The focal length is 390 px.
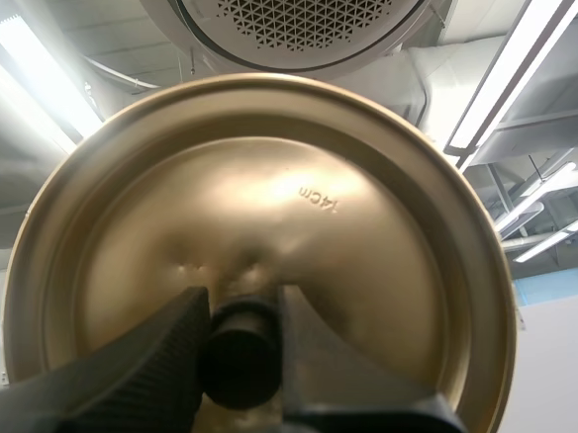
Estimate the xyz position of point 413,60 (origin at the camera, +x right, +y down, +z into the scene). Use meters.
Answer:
(0.656, -0.825, 2.019)

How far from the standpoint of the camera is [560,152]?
3.211m

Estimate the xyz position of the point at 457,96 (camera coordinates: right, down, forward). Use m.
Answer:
(0.868, -0.620, 1.966)

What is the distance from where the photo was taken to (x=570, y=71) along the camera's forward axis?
1.949 meters

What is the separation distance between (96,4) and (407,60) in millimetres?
1551

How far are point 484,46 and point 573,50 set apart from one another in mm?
408

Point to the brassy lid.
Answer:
(302, 196)

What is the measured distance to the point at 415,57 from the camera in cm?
202.9

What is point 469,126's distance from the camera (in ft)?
6.589

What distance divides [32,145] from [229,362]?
7.271ft

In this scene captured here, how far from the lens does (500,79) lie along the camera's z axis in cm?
163.3

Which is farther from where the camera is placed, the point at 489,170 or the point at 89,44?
the point at 489,170

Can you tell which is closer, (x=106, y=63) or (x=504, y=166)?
(x=106, y=63)

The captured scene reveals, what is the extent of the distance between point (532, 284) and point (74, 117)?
481.5 centimetres

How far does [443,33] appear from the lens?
203.3 cm

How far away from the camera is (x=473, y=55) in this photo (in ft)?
6.702

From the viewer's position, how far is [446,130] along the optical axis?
2216 mm

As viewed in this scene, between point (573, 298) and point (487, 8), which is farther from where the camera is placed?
point (487, 8)
